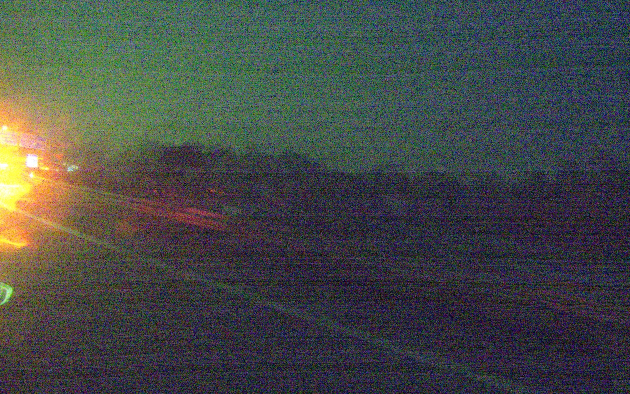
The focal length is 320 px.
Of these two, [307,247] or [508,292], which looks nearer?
[508,292]

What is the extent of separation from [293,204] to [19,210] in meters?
10.2

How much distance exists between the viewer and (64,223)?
10.2 meters

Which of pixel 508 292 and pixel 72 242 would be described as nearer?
pixel 508 292

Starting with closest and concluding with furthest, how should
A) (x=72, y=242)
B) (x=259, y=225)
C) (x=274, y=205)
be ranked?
1. (x=72, y=242)
2. (x=259, y=225)
3. (x=274, y=205)

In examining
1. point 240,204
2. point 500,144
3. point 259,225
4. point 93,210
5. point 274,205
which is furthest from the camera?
point 93,210

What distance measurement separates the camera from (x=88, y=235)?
8.78 metres

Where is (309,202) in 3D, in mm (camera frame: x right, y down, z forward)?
(-279, -164, 14154)

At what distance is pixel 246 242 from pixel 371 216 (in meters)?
5.48

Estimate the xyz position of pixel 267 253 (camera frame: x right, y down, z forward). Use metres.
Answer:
(-1.32, 1.26, 8.85)

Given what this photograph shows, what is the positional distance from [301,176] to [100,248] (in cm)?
860

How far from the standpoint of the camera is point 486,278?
21.0 feet

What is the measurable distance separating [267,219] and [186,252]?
7.99ft

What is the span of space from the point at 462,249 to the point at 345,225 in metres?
40.4

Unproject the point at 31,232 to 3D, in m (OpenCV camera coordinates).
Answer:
(-7.02, 0.64, 7.97)

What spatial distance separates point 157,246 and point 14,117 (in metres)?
91.9

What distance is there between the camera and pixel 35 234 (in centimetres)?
791

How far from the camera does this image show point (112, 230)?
10.4 meters

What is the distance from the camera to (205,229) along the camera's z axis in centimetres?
1157

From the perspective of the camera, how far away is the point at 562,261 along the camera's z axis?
49237mm

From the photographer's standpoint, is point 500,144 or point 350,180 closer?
point 500,144

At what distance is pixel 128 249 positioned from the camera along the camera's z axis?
7755mm

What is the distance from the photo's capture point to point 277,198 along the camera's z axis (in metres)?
14.6
